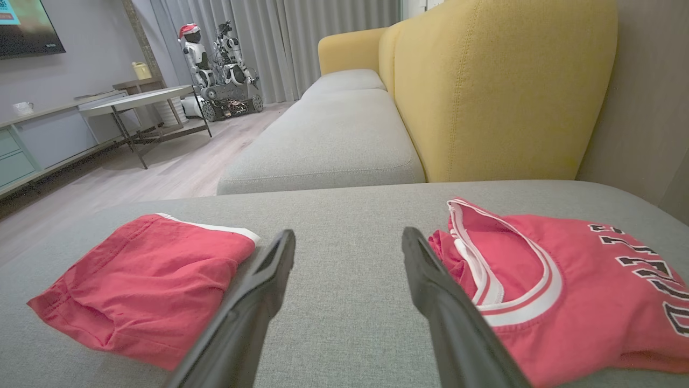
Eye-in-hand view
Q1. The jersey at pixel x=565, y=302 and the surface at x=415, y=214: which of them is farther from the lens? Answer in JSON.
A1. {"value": "surface at x=415, y=214"}

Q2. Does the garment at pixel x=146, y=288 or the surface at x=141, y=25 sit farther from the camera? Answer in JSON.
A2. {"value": "surface at x=141, y=25"}

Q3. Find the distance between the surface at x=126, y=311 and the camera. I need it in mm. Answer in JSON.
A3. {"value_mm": 217}

